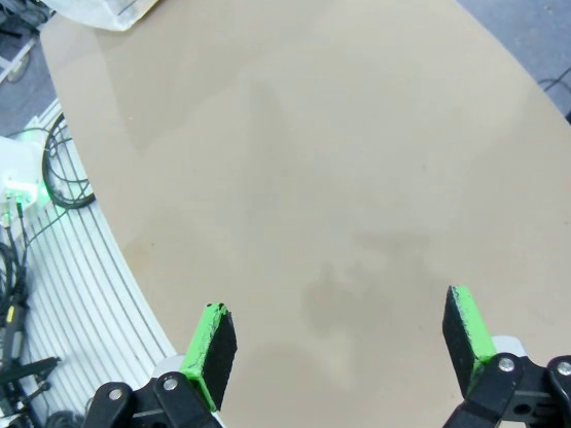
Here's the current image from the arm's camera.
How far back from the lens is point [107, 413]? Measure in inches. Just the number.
3.2
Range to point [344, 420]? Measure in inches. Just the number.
12.2
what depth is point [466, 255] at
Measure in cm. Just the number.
30.7
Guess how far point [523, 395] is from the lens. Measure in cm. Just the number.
7.8
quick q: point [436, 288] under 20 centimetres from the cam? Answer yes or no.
no
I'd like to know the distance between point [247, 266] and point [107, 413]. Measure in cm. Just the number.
28.2
